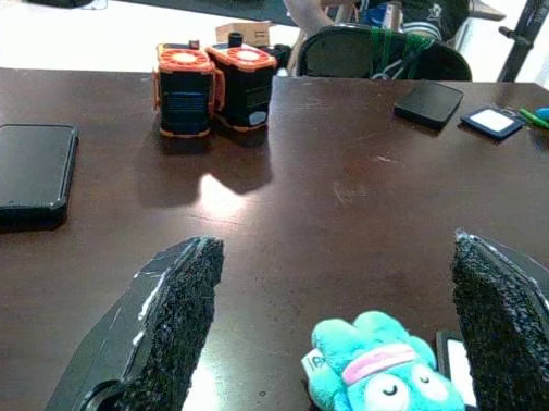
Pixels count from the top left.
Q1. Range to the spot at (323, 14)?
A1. 50.2 inches

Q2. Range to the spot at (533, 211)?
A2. 18.8 inches

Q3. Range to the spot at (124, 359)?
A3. 2.8 inches

